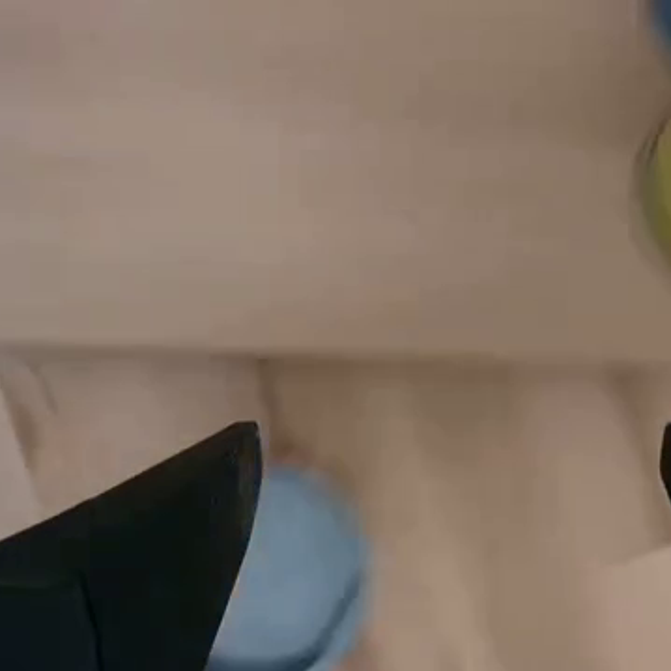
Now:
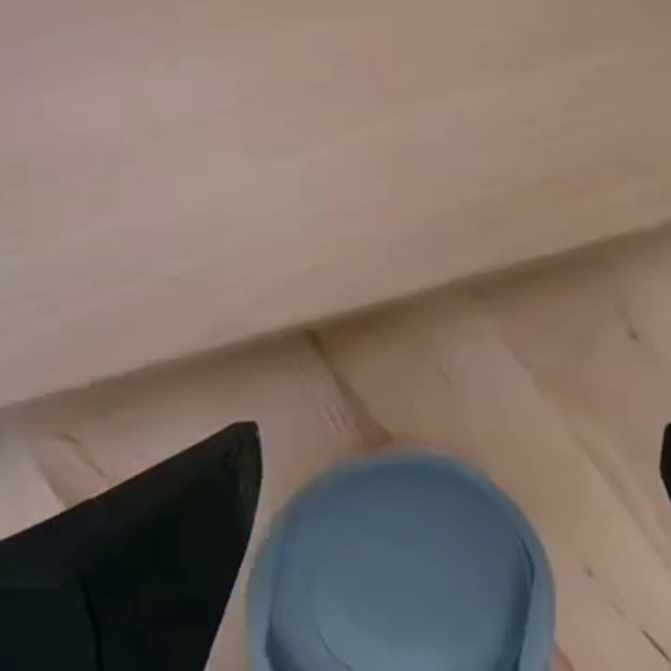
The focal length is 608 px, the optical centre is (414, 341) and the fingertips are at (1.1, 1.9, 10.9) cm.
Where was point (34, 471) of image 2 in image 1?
out of view
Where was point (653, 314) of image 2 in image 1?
[530, 421]
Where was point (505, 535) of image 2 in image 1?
[348, 559]
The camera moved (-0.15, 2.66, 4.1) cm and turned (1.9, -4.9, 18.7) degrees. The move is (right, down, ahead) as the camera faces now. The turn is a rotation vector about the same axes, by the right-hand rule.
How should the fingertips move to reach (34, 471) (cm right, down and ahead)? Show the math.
Same point in image 1: out of view, so can't triangulate
Depth: about 17.7 cm
Right of the camera: about -11.2 cm
Down from the camera: about 3.9 cm
From the fingertips = (right, down, depth) - fingertips = (-11.2, 3.9, 17.7) - (1.1, 1.9, 10.9) = (-12.3, 2.0, 6.8) cm
Between the fingers? no
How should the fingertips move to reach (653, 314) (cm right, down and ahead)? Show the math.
Same point in image 1: (530, 421)
Lens distortion: small
Corrected for the turn = (530, 421) rotated by (-1.9, 4.9, -18.7) degrees = (608, 392)
Disparity in y = 392 - 314 = 78 px
Pixels from centre = 392 - 341 = 51 px
Depth = (focal length * move down - pixels from centre * move ahead) / disparity = (608 * 2.66 - 51 * 4.1) / 78 = (1617.28 - 209.1) / 78 = 1408.18 / 78 = 18.1 cm
Right of the camera = (x - centre x) * depth / focal length = (653 - 414) * 18.1 / 608 = 7.1 cm
Down from the camera = (y - centre y) * depth / focal length = (314 - 341) * 18.1 / 608 = -0.8 cm
From the fingertips = (right, down, depth) - fingertips = (7.1, -0.8, 18.1) - (1.1, 1.9, 10.9) = (6.0, -2.7, 7.2) cm
Between the fingers? no
